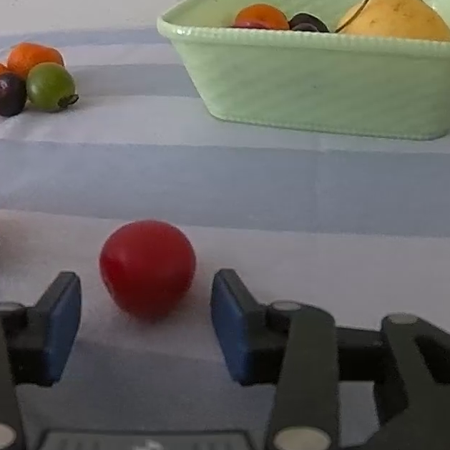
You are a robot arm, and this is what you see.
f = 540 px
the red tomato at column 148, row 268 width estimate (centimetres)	2.7
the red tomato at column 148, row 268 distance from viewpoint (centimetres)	13.8
